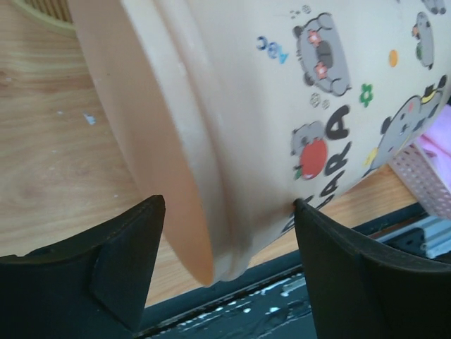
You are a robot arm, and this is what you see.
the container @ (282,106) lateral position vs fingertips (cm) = right by 2.3
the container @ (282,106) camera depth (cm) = 12.1
